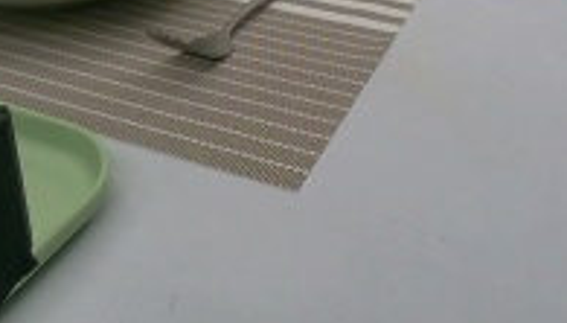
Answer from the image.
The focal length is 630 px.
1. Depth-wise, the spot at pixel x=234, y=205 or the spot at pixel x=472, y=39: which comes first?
spot at pixel x=234, y=205
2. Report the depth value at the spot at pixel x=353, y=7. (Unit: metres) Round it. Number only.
0.38
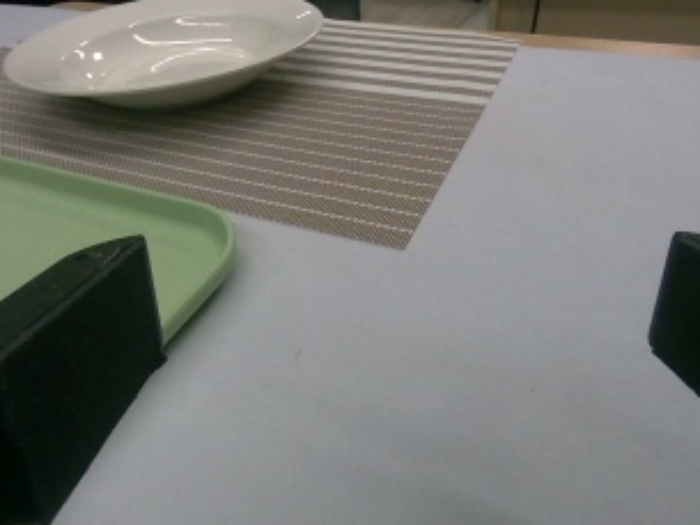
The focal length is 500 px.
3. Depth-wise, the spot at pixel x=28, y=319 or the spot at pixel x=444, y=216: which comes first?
spot at pixel x=28, y=319
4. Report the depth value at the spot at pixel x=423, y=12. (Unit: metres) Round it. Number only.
2.89
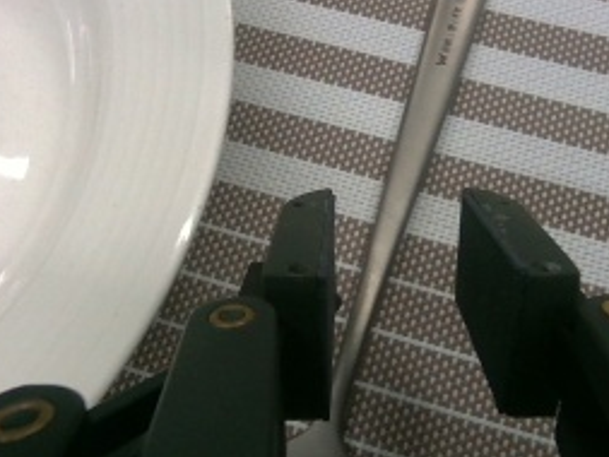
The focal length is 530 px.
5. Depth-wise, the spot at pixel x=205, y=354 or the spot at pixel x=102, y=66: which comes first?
spot at pixel x=205, y=354
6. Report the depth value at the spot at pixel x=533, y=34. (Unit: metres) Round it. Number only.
0.14
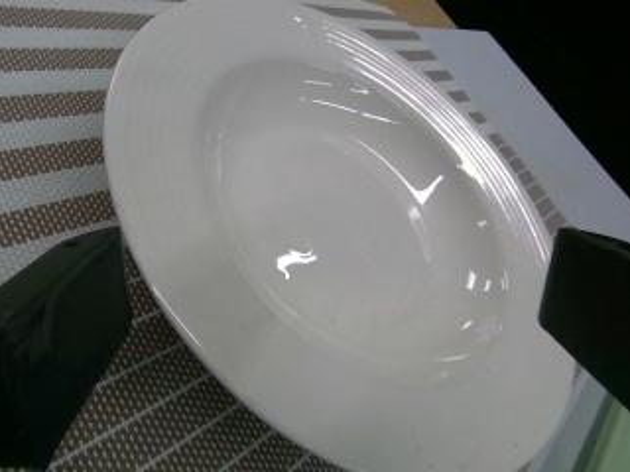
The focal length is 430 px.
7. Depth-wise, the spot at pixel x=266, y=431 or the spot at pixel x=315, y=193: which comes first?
spot at pixel x=266, y=431
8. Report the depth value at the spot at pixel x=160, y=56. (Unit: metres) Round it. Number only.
0.15
